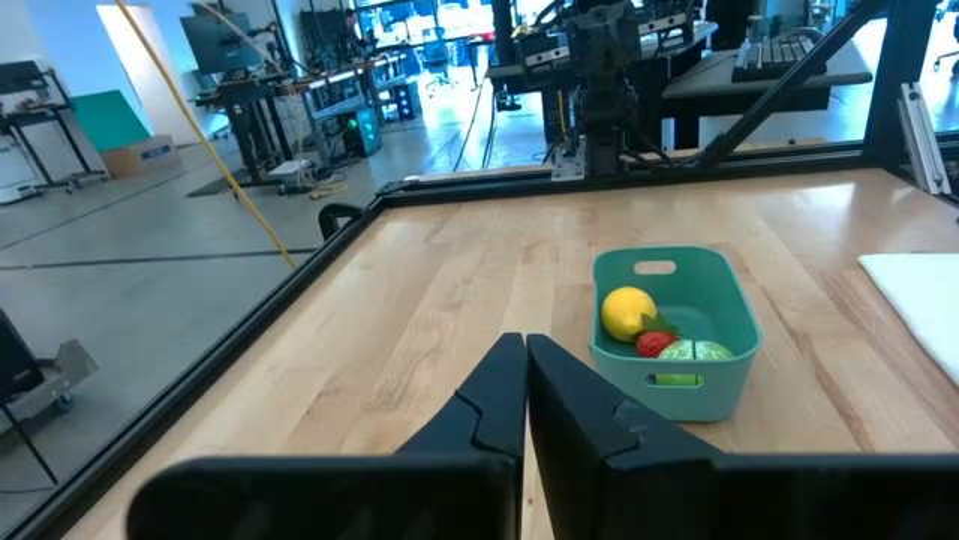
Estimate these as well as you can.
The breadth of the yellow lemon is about 42 mm.
